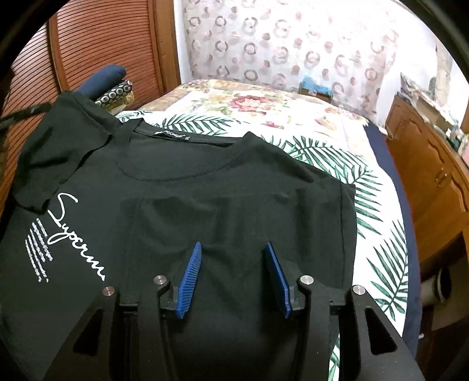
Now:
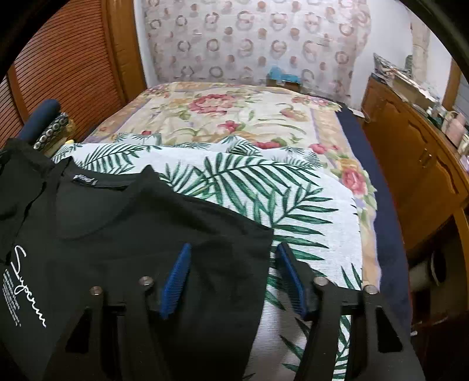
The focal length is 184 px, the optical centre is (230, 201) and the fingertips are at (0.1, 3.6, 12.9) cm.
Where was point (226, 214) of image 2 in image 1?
[321, 175]
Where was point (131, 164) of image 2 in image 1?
[224, 130]
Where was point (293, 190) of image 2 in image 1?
[357, 167]
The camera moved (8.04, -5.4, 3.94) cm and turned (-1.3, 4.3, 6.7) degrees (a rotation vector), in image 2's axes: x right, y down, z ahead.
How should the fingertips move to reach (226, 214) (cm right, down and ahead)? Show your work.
In image 1: (321, 175)
Lens distortion: too large to triangulate
Depth ≈ 14.0 cm
Right of the camera = (x − centre x) × depth ÷ focal length = (226 − 230) × 14.0 ÷ 184 = -0.3 cm
Down from the camera = (y − centre y) × depth ÷ focal length = (214 − 201) × 14.0 ÷ 184 = 1.0 cm
From the fingertips = (right, down, depth) − fingertips = (-0.3, 1.0, 14.0) − (0.1, 3.6, 12.9) = (-0.4, -2.6, 1.1) cm
Between the fingers? no
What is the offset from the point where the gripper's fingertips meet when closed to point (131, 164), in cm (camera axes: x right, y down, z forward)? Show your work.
In image 1: (224, 130)
Lens distortion: too large to triangulate
Depth ≈ 18.7 cm
Right of the camera ≈ -11.5 cm
Down from the camera ≈ -4.3 cm
From the fingertips = (right, down, depth) − fingertips = (-11.5, -4.3, 18.7) − (0.1, 3.6, 12.9) = (-11.6, -7.9, 5.8) cm
Between the fingers? no
